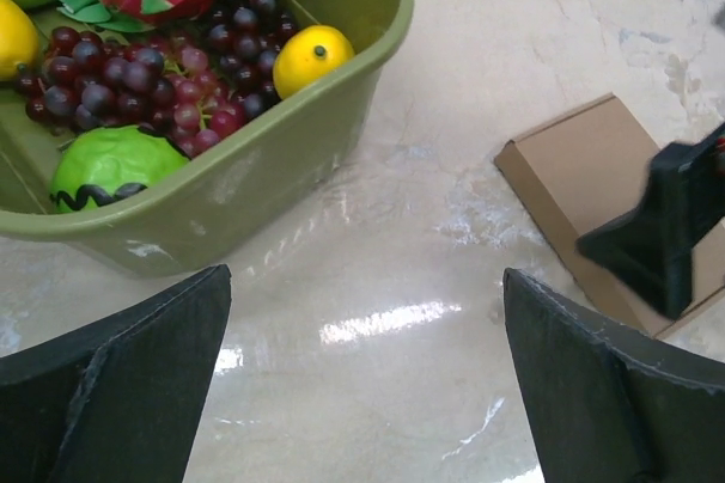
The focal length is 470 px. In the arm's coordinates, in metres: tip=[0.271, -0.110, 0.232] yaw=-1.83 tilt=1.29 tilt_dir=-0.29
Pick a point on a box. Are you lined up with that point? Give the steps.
Box: pixel (576, 169)
Going straight down, the gripper lands at: (340, 361)
Error right in the picture ≈ 0.198 m
Error up in the picture ≈ 0.161 m
Picture right, in the arm's axes = (cos(yaw), sin(yaw)) = (cos(-1.83), sin(-1.83)) = (-0.256, -0.967)
Picture up, in the arm's axes = (-sin(yaw), cos(yaw)) = (0.967, -0.256)
Move = error right * picture right + error up * picture up = 0.198 * (-0.256, -0.967) + 0.161 * (0.967, -0.256) = (0.105, -0.233) m
New position = tip + move = (0.271, -0.110) + (0.105, -0.233) = (0.376, -0.343) m
Distance to move = sqrt(0.105^2 + (-0.233)^2) = 0.256 m
Lined up (within 0.02 m)? 0.256 >= 0.02, so no
